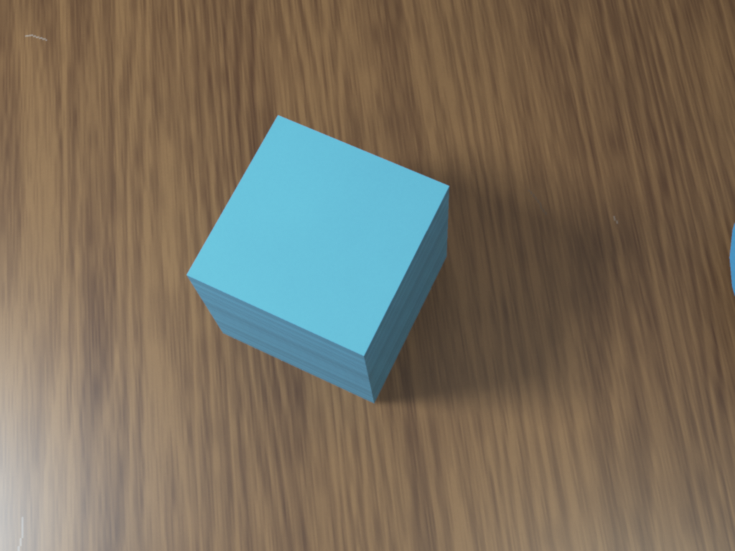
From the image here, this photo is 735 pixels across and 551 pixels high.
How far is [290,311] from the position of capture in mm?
263

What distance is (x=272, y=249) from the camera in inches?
10.61

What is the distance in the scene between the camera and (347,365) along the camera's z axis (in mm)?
276

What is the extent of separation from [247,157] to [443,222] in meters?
0.08

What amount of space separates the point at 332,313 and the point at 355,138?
0.09 metres

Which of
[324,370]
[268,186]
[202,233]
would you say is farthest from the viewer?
[202,233]

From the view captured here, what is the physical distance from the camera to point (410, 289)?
0.28m

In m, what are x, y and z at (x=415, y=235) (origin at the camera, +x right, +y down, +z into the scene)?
(0.012, -0.010, 0.268)

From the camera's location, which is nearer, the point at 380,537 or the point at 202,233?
the point at 380,537

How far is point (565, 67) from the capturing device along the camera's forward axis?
0.34 m

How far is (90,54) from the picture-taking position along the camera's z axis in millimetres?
351

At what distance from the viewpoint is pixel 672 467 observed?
29.4 cm

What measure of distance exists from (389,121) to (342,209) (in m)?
0.07

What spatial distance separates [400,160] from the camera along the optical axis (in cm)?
33.2

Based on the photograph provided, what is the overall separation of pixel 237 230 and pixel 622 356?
4.62 inches

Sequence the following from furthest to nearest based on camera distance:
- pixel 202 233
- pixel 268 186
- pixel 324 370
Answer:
pixel 202 233, pixel 324 370, pixel 268 186

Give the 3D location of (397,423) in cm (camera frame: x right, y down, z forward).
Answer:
(0.9, 4.2, 30.3)

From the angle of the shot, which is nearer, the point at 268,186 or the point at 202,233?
the point at 268,186

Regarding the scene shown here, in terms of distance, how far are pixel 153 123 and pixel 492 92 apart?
109 millimetres

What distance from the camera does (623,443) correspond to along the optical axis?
0.975 ft

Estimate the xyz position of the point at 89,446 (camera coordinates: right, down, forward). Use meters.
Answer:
(-0.080, 0.049, 0.306)

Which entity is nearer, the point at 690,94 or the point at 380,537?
the point at 380,537

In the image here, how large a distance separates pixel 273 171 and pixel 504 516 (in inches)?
4.47
